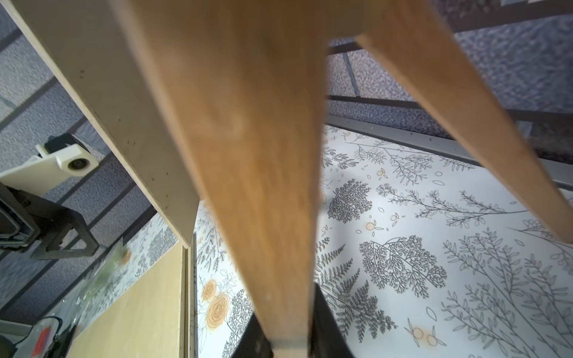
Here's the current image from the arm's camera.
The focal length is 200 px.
the spot at pixel <465, 237> z distance from camera	0.176 metres
camera depth of the spot at pixel <460, 228>	0.181 metres
point-to-point distance the spot at pixel <96, 217>–the spot at pixel <465, 237>	0.871 metres
the spot at pixel <73, 298> camera depth	0.603 metres
foreground pick, the spot at pixel <514, 346> vs the spot at pixel <87, 98>	the spot at pixel <514, 346>
depth reading for the spot at pixel <96, 217>	0.617 metres
direct distance the spot at pixel <150, 261>–the spot at pixel <73, 298>	0.377 metres
the spot at pixel <150, 261> distance from viewpoint	0.477 metres
